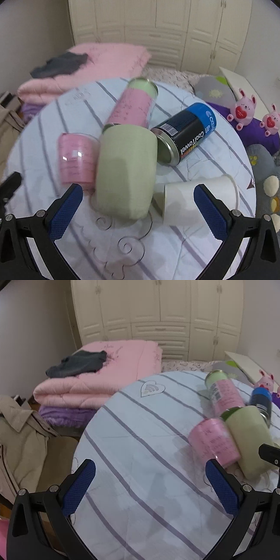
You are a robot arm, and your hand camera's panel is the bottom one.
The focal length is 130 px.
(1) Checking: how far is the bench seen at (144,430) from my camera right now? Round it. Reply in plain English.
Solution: 24 cm or so.
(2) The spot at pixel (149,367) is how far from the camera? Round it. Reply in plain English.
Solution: Somewhere near 85 cm.
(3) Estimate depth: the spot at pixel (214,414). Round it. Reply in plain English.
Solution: About 25 cm from the camera.
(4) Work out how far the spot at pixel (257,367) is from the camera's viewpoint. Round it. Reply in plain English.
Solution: Looks like 95 cm.
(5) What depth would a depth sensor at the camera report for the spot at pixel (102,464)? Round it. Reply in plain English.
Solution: 20 cm from the camera.
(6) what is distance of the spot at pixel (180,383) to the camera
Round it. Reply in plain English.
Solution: 33 cm or so.
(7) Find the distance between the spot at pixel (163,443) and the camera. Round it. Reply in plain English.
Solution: 22 cm or so.
